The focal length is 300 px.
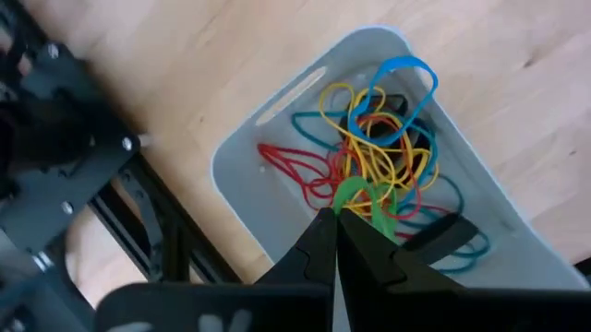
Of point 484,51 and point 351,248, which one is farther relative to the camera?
point 484,51

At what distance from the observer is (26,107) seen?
22.5 centimetres

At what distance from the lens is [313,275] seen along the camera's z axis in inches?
2.37

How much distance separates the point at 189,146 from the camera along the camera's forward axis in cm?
27.9

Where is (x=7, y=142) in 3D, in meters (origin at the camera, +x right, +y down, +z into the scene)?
(-0.212, -0.020, 0.217)

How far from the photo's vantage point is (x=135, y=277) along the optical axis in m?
0.326

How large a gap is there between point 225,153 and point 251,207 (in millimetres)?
41

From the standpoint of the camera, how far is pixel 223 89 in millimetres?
260

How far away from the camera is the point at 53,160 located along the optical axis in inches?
9.89

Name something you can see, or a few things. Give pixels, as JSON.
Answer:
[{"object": "pale grey rounded plastic bin", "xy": [268, 129]}, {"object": "green rubber band", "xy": [365, 199]}]

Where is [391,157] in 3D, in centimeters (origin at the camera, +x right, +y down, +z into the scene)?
(6.6, -0.9, 21.4)

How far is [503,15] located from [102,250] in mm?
428

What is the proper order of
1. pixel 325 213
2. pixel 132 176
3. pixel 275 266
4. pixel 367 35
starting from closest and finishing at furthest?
1. pixel 275 266
2. pixel 325 213
3. pixel 367 35
4. pixel 132 176

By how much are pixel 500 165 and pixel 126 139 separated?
1.010 feet

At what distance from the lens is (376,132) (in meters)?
0.211

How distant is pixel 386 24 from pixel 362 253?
0.663 ft

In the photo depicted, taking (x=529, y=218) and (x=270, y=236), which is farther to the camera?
(x=529, y=218)

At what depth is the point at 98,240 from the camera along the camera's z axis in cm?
32.9
